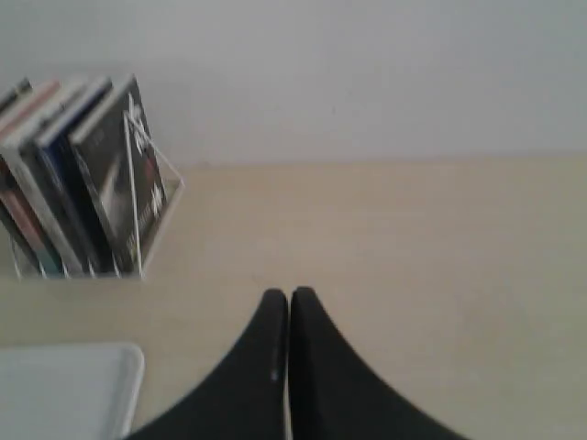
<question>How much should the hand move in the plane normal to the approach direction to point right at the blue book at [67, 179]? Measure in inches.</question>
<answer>left 8.5 and down 2.5</answer>
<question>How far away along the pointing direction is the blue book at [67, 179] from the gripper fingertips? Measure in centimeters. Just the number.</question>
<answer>33.0</answer>
